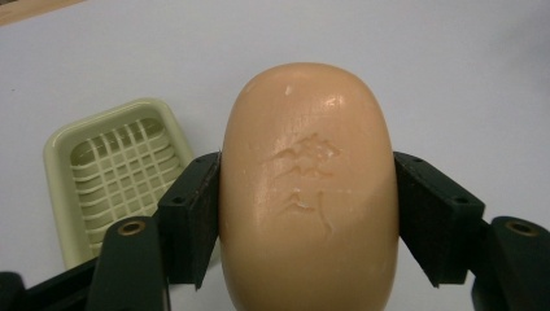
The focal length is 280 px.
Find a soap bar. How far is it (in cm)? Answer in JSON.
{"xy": [310, 228], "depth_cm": 7.2}
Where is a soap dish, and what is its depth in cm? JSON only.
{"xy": [117, 156], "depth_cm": 20.1}
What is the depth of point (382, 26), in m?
0.296
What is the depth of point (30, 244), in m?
0.186
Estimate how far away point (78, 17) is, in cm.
28.4
